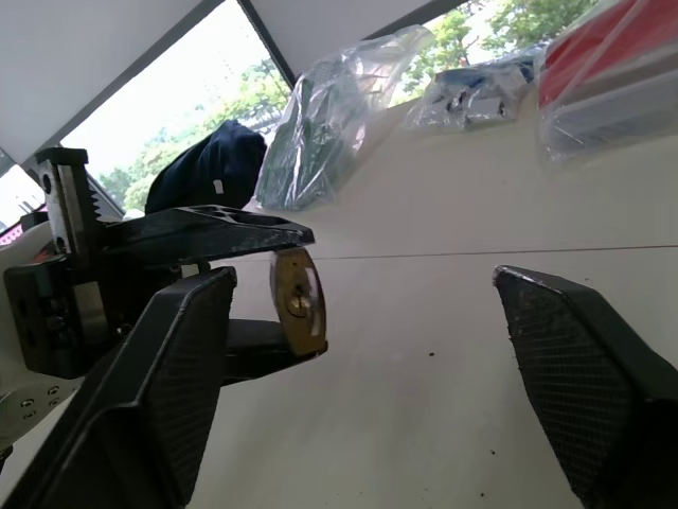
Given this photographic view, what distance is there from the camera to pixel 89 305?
0.130 metres

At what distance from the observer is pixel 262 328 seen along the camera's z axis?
13.9 centimetres

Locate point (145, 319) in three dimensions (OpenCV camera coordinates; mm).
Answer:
(-32, 11, 70)

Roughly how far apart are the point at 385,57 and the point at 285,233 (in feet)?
1.766

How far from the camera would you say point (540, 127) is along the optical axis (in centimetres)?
32.3

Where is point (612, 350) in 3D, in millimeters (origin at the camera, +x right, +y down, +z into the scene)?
(42, 15, 63)

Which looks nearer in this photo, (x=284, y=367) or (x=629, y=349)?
(x=629, y=349)

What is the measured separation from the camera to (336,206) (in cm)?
49.8

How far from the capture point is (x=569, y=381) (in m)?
0.071

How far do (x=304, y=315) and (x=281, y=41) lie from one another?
0.873 metres

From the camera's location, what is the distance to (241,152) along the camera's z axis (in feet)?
3.063

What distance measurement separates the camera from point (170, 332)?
6.6 cm

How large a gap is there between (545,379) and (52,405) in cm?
16.0

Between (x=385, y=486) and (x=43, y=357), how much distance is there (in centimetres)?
15.7

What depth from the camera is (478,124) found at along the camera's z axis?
0.445 metres

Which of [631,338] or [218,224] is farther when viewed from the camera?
[218,224]

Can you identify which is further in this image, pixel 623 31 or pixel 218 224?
pixel 623 31

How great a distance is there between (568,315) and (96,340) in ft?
0.433

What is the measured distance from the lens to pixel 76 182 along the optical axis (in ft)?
0.428

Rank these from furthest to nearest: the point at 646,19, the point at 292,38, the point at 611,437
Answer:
1. the point at 292,38
2. the point at 646,19
3. the point at 611,437

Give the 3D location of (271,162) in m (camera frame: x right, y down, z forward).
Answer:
(-0.087, -0.128, 0.587)

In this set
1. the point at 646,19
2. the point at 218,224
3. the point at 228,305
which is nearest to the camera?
the point at 228,305
